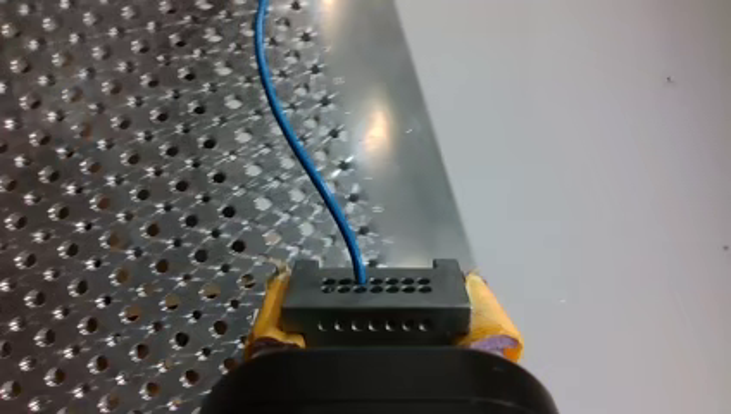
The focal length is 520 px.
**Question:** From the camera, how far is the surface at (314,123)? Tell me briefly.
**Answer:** The camera sees the surface at (314,123) at a depth of 0.305 metres.

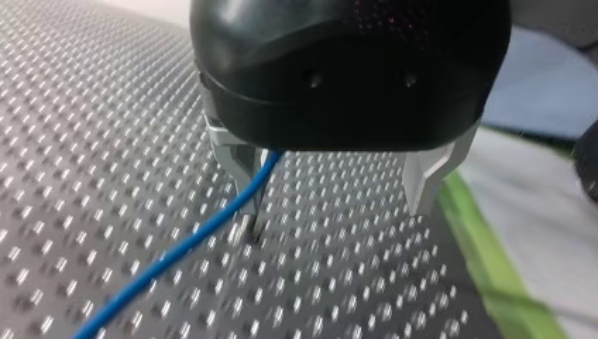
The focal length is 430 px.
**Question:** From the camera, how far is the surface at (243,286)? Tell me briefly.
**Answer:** The camera sees the surface at (243,286) at a depth of 0.214 metres.

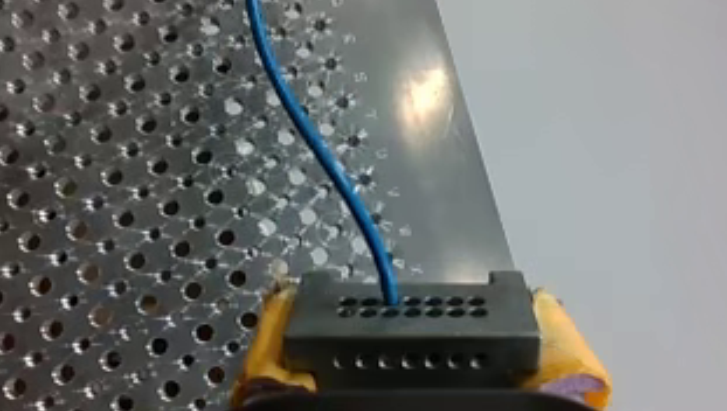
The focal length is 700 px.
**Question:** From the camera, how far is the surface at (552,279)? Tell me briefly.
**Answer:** The camera sees the surface at (552,279) at a depth of 0.358 metres.

